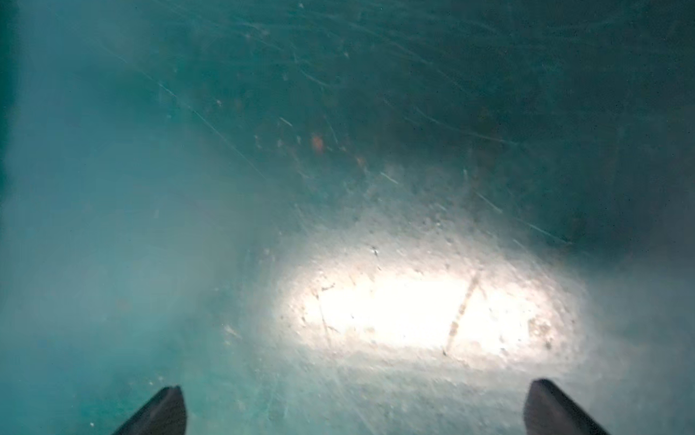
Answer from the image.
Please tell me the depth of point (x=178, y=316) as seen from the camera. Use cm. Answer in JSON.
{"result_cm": 21.2}
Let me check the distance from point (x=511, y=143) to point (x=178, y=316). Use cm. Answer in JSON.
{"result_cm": 19.5}
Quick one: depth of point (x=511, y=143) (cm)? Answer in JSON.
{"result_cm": 12.9}
